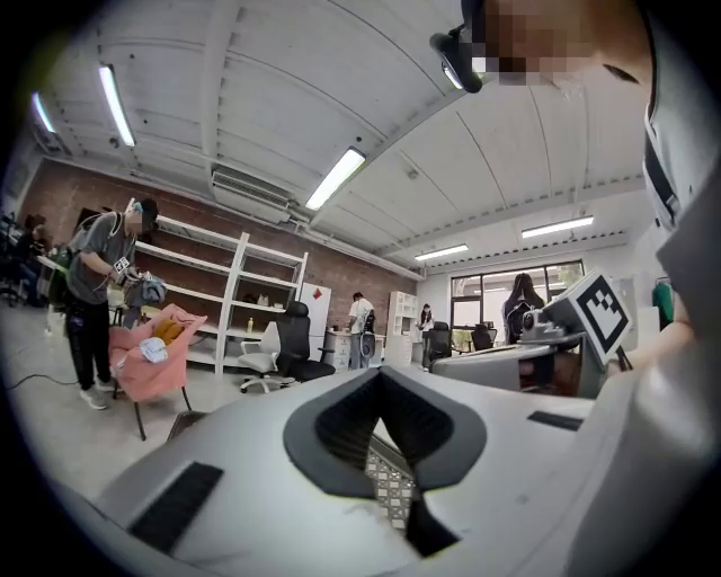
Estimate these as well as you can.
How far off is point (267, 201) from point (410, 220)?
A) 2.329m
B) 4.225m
A
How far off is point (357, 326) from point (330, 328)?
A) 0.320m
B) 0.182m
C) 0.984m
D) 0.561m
D
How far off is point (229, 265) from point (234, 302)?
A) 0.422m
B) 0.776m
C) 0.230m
B
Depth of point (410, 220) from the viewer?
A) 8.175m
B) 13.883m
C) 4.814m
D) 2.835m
D
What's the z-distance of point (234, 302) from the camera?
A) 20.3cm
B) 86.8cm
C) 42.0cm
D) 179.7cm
D
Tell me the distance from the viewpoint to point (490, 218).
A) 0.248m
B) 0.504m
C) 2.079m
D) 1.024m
C
